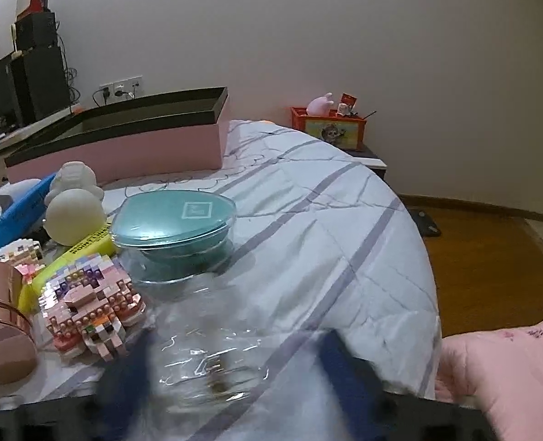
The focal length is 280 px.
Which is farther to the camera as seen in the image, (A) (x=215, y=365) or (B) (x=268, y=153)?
(B) (x=268, y=153)

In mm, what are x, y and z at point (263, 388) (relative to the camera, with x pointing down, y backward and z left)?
(60, -90, 1)

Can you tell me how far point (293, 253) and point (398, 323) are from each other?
2.70 inches

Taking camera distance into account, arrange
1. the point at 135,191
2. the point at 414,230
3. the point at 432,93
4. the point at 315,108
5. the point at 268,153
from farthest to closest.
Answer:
the point at 432,93, the point at 315,108, the point at 268,153, the point at 135,191, the point at 414,230

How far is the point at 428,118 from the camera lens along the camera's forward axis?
1.37 m

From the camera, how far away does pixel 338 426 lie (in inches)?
3.08

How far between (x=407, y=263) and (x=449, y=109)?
1.69 metres

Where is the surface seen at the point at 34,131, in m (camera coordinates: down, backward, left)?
(-0.417, -0.809, 0.933)

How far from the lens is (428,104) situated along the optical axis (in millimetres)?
1327

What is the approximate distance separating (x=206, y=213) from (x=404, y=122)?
157.1 cm

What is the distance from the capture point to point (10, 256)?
0.12 metres

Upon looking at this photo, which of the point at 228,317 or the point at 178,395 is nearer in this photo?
the point at 178,395

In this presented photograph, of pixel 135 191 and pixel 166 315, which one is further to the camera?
pixel 135 191

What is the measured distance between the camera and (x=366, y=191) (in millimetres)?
227

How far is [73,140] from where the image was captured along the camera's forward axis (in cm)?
23.0

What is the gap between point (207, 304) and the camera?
0.408 feet

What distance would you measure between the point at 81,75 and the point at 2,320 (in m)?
1.55

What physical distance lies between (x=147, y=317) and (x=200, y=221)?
5.4 cm

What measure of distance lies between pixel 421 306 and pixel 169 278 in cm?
13.3

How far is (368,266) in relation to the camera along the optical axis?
0.488 feet

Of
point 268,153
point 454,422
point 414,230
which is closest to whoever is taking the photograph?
point 454,422

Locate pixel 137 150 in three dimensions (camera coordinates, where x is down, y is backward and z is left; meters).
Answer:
(-0.072, -0.247, 0.127)

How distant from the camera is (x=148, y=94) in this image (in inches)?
47.65
